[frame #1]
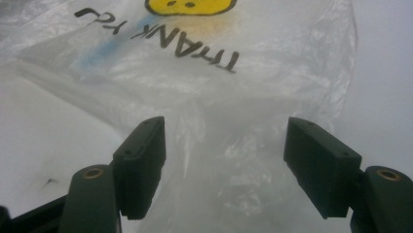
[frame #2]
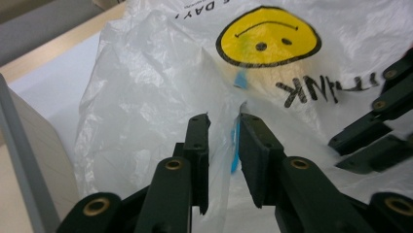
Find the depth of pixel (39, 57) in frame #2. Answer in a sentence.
From the look of it, pixel (39, 57) in frame #2 is 14.0 inches from the camera.
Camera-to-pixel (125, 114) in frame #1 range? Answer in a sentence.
The z-distance from the camera to pixel (125, 114) in frame #1 is 7.6 inches.
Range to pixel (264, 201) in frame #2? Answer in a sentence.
The camera's distance to pixel (264, 201) in frame #2 comes out to 3.2 inches.
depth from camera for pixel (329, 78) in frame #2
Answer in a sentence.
The distance from the camera to pixel (329, 78) in frame #2 is 8.8 inches.
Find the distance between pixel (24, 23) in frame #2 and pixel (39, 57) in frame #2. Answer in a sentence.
Taking depth into account, pixel (24, 23) in frame #2 and pixel (39, 57) in frame #2 are 82.1 inches apart.
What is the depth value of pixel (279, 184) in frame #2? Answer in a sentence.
Looking through the camera, pixel (279, 184) in frame #2 is about 3.0 inches away.
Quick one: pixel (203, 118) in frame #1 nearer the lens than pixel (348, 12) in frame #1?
yes
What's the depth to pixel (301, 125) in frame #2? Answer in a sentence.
The distance from the camera to pixel (301, 125) in frame #2 is 7.8 inches.
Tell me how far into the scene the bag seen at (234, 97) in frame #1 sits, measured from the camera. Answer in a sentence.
The depth of the bag seen at (234, 97) in frame #1 is 7.5 inches.
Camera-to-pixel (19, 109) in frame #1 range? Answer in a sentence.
Pixel (19, 109) in frame #1 lies at roughly 8.2 inches from the camera.
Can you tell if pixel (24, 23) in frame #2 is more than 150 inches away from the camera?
no
